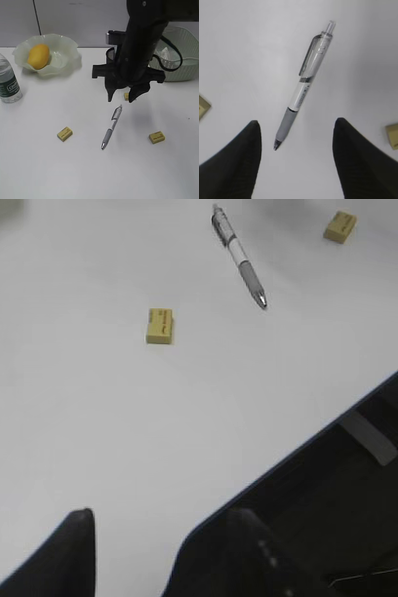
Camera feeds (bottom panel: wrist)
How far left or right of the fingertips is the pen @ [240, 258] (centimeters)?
Looks like 8.5cm to the right.

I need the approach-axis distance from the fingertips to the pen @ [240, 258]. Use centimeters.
Looks like 39.7cm.

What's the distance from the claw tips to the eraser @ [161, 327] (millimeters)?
Around 316mm, I'd say.

